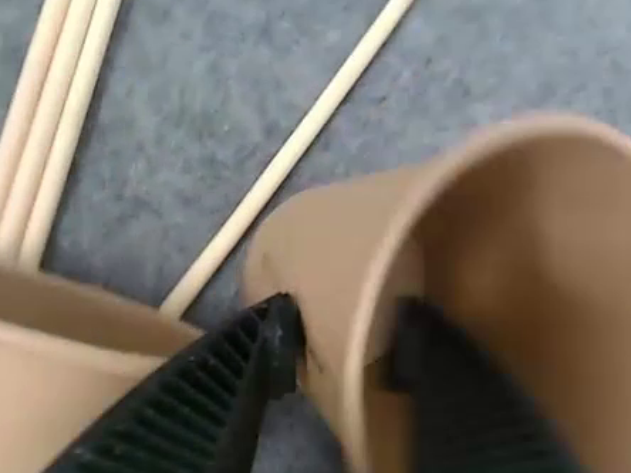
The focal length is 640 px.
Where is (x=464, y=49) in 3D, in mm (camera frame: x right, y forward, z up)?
(48, 205, 61)

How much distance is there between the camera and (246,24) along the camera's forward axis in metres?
0.186

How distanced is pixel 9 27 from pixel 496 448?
0.156 metres

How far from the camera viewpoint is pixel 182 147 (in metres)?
0.179

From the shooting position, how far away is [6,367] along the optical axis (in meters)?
0.104

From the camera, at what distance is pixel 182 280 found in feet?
0.571

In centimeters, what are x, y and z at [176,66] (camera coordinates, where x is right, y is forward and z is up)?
(-3.9, 18.0, 4.8)

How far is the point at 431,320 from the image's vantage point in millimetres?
130

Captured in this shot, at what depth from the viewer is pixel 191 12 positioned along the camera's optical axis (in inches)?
7.18

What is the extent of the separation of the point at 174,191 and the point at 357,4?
81mm

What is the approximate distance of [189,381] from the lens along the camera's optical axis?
10.7 cm

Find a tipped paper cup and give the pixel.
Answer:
[543,298]

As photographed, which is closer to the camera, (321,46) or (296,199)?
(296,199)

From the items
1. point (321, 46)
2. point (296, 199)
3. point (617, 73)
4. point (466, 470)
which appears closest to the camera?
point (466, 470)

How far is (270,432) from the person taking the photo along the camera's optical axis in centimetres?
17.9

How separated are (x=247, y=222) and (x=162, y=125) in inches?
1.39

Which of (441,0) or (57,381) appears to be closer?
(57,381)

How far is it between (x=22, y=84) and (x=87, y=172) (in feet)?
0.089
